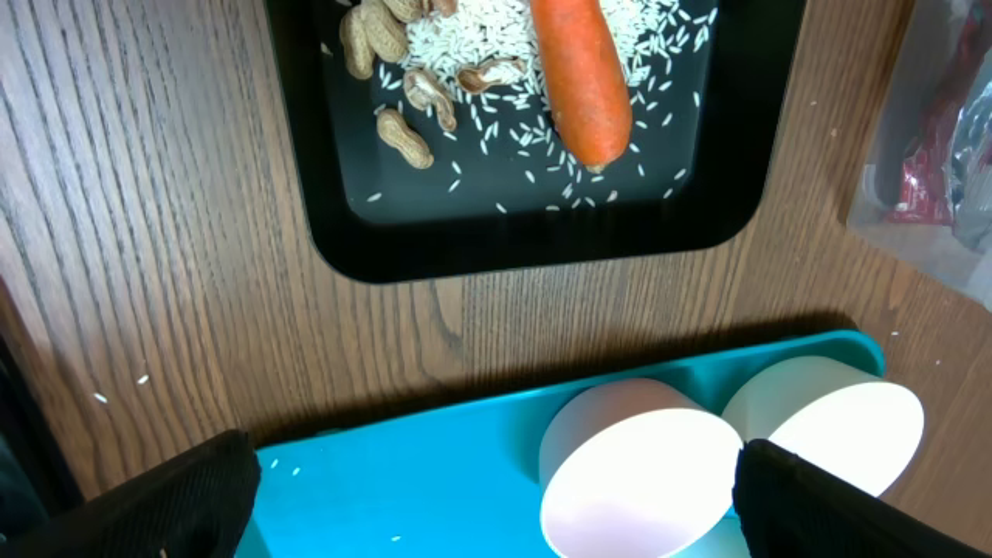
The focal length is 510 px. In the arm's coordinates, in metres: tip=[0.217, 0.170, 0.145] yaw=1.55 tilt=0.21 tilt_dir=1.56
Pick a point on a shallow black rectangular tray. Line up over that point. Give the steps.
Shallow black rectangular tray: at (439, 233)
Where the gripper would land: (425, 211)
Error right in the image ≈ 0.005 m
Error up in the image ≈ -0.010 m
Image right, in the arm's axes = (cos(yaw), sin(yaw)) = (cos(1.55), sin(1.55)) = (0.021, 1.000)
Image up, in the arm's axes = (-sin(yaw), cos(yaw)) = (-1.000, 0.021)
Move = error right * image right + error up * image up = 0.005 * (0.021, 1.000) + (-0.010) * (-1.000, 0.021) = (0.010, 0.005) m
Goal = tip + move = (0.217, 0.170) + (0.010, 0.005) = (0.227, 0.175) m
Length of the move = sqrt(0.010^2 + 0.005^2) = 0.011 m
Lined up to begin with (within 0.02 m)? 0.011 < 0.02, so yes
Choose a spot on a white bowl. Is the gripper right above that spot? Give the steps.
White bowl: at (842, 417)
Where the gripper would land: (425, 211)
Error right in the image ≈ 0.223 m
Error up in the image ≈ -0.120 m
Image right, in the arm's axes = (cos(yaw), sin(yaw)) = (cos(1.55), sin(1.55)) = (0.021, 1.000)
Image up, in the arm's axes = (-sin(yaw), cos(yaw)) = (-1.000, 0.021)
Move = error right * image right + error up * image up = 0.223 * (0.021, 1.000) + (-0.120) * (-1.000, 0.021) = (0.125, 0.220) m
Goal = tip + move = (0.217, 0.170) + (0.125, 0.220) = (0.342, 0.390) m
Length of the move = sqrt(0.125^2 + 0.220^2) = 0.253 m
Lined up (within 0.02 m)? 0.253 >= 0.02, so no
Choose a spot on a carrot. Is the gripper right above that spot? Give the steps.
Carrot: at (583, 72)
Where the gripper would land: (425, 211)
Error right in the image ≈ 0.059 m
Error up in the image ≈ 0.060 m
Image right, in the arm's axes = (cos(yaw), sin(yaw)) = (cos(1.55), sin(1.55)) = (0.021, 1.000)
Image up, in the arm's axes = (-sin(yaw), cos(yaw)) = (-1.000, 0.021)
Move = error right * image right + error up * image up = 0.059 * (0.021, 1.000) + 0.060 * (-1.000, 0.021) = (-0.059, 0.060) m
Goal = tip + move = (0.217, 0.170) + (-0.059, 0.060) = (0.158, 0.230) m
Length of the move = sqrt((-0.059)^2 + 0.060^2) = 0.084 m
Lined up (within 0.02 m)? 0.084 >= 0.02, so no
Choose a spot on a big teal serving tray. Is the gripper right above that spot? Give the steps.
Big teal serving tray: at (411, 485)
Where the gripper would land: (425, 211)
Error right in the image ≈ -0.018 m
Error up in the image ≈ -0.170 m
Image right, in the arm's axes = (cos(yaw), sin(yaw)) = (cos(1.55), sin(1.55)) = (0.021, 1.000)
Image up, in the arm's axes = (-sin(yaw), cos(yaw)) = (-1.000, 0.021)
Move = error right * image right + error up * image up = -0.018 * (0.021, 1.000) + (-0.170) * (-1.000, 0.021) = (0.170, -0.022) m
Goal = tip + move = (0.217, 0.170) + (0.170, -0.022) = (0.387, 0.148) m
Length of the move = sqrt(0.170^2 + (-0.022)^2) = 0.171 m
Lined up (within 0.02 m)? 0.171 >= 0.02, so no
